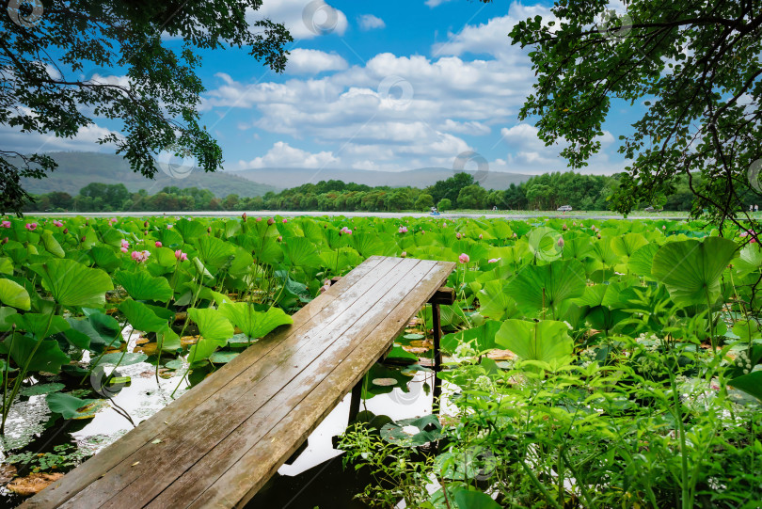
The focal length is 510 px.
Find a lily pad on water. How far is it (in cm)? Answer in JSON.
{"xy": [412, 431], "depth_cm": 254.1}
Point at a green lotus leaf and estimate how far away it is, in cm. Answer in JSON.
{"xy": [73, 282], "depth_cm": 262.7}
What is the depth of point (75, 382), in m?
3.06
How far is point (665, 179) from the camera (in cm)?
354.4
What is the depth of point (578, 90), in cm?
392.4
